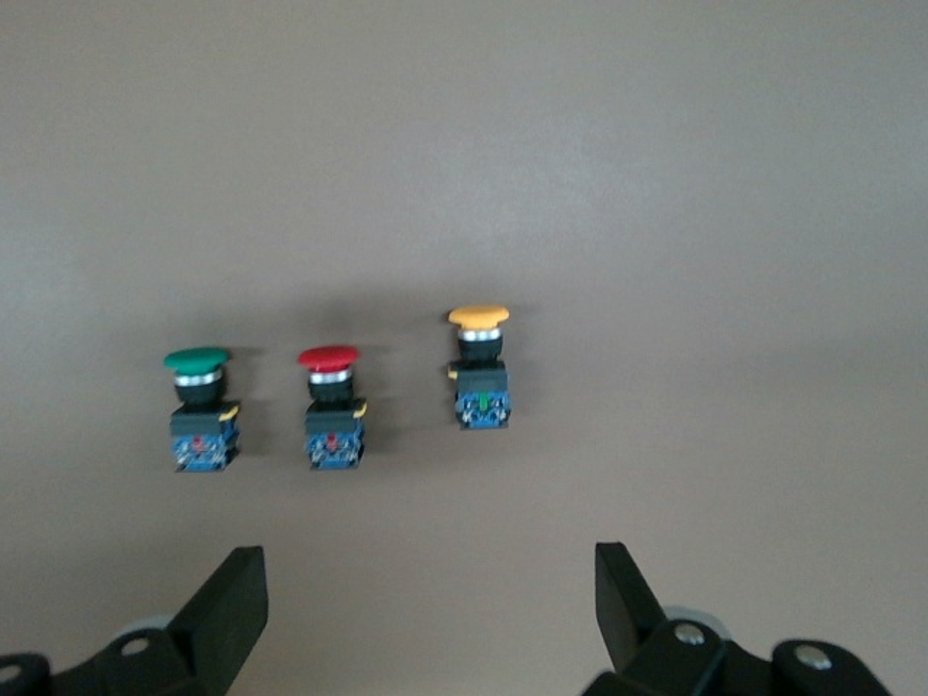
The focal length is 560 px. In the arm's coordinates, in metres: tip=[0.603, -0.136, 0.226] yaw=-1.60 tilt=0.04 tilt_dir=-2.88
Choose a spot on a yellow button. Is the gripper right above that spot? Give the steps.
Yellow button: pixel (479, 364)
Going straight down, the gripper lands at: (445, 384)
Error right in the image ~ 0.024 m
Error up in the image ~ 0.017 m
Image right, in the arm's axes = (cos(yaw), sin(yaw)) = (cos(-1.60), sin(-1.60)) = (-0.029, -1.000)
Image up, in the arm's axes = (-sin(yaw), cos(yaw)) = (1.000, -0.029)
Move = error right * image right + error up * image up = 0.024 * (-0.029, -1.000) + 0.017 * (1.000, -0.029) = (0.016, -0.024) m
Target = tip + move = (0.603, -0.136) + (0.016, -0.024) = (0.619, -0.160) m
Length of the move = sqrt(0.016**2 + (-0.024)**2) = 0.029 m
Lined up (within 0.02 m)? 0.029 >= 0.02, so no
